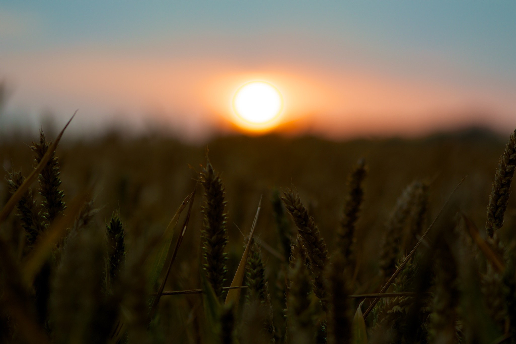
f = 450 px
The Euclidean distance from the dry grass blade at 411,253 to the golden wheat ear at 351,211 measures 4.7 inches.
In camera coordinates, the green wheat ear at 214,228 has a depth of 11.3 inches.
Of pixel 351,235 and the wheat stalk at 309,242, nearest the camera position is the wheat stalk at 309,242.
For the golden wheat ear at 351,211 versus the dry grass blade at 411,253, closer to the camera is the dry grass blade.
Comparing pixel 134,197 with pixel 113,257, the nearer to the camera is pixel 113,257.
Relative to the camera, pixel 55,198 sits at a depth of 11.5 inches.
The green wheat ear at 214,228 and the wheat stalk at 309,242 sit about 2.4 inches from each other.
